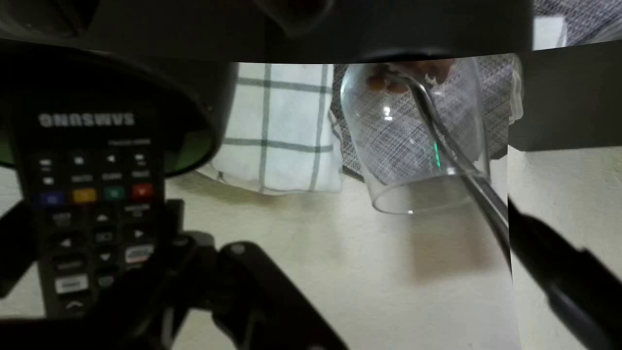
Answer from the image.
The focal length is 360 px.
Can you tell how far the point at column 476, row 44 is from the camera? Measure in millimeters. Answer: Roughly 87 millimeters.
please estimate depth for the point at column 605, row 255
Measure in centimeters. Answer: Roughly 35.0 centimeters.
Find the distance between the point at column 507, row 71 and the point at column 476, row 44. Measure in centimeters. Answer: Roughly 16.1 centimeters.
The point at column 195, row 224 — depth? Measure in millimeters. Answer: Roughly 365 millimeters.
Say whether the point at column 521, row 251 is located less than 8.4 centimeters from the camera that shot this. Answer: No.
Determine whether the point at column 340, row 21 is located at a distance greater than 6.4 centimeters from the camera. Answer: Yes.
